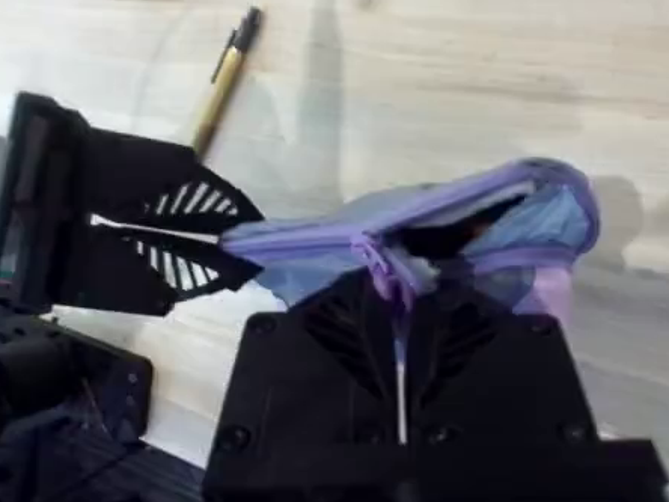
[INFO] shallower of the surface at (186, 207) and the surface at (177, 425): The surface at (186, 207).
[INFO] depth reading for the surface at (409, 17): 35.3 cm.
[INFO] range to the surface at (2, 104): 55.5 cm.
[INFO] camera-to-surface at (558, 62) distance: 31.0 cm.
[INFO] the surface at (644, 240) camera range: 29.3 cm.
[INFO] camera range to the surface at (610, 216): 30.1 cm.
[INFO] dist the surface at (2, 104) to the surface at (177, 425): 34.6 cm.
